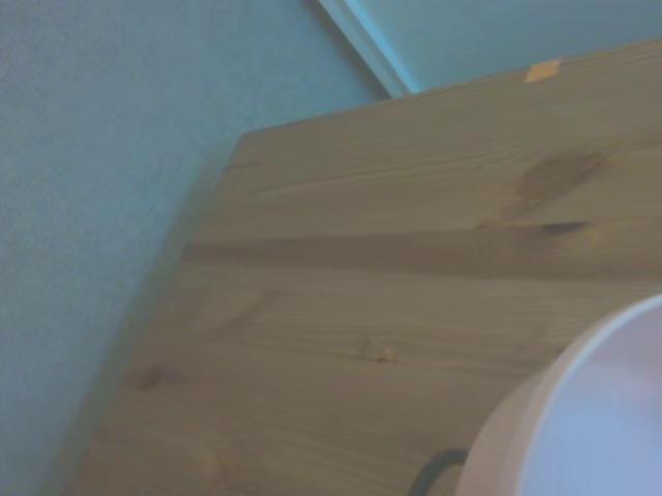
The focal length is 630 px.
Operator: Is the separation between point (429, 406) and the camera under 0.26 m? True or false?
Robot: False
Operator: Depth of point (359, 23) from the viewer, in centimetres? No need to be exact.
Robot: Its depth is about 87 cm.
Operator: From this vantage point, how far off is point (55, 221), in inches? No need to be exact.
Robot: 23 in, roughly.
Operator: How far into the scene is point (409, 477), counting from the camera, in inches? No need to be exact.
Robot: 13 in from the camera.
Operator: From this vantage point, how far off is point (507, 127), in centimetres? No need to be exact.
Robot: 42 cm.
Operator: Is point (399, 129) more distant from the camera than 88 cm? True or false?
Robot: False
